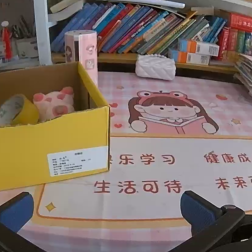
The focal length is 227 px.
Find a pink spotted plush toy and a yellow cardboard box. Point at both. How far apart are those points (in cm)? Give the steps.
Pink spotted plush toy: pixel (54, 104), depth: about 41.2 cm
Yellow cardboard box: pixel (22, 160), depth: about 30.0 cm
Offset across the image: about 9.7 cm
Depth offset = 41.2 - 30.0 = 11.2 cm
Total distance = sqrt(offset across the image^2 + depth offset^2) = sqrt(9.7^2 + 11.2^2) = 14.8 cm
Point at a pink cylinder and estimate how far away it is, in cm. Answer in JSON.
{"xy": [81, 51], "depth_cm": 51.7}
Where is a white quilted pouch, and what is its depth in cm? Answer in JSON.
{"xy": [156, 68], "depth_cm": 65.9}
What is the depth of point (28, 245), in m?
0.066
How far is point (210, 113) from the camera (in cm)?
52.7
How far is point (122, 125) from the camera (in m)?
0.476
